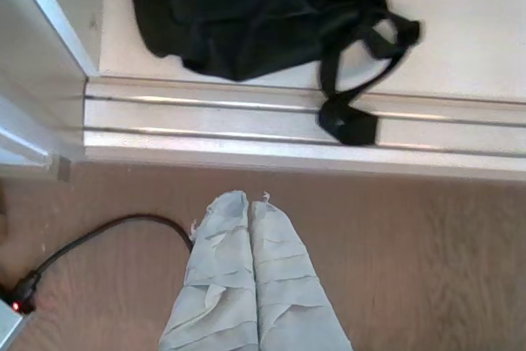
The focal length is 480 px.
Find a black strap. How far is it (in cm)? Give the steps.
Location: (346, 122)
Endpoints: (333, 136), (386, 10)
Apparent size = √((386 − 333)² + (136 − 10)²) = 137 px
True size ≈ 16.9 cm
Depth = focal length × true size ÷ apparent size = 480 × 16.9 ÷ 137 = 59.2 cm
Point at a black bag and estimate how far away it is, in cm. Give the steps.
Location: (254, 17)
Endpoints: (152, 52), (405, 52)
Apparent size = 405 − 152 = 253 px
True size ≈ 32.5 cm
Depth = focal length × true size ÷ apparent size = 480 × 32.5 ÷ 253 = 61.7 cm
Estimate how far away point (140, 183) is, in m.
0.717
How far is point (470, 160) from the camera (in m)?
0.656
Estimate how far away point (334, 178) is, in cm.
72.4
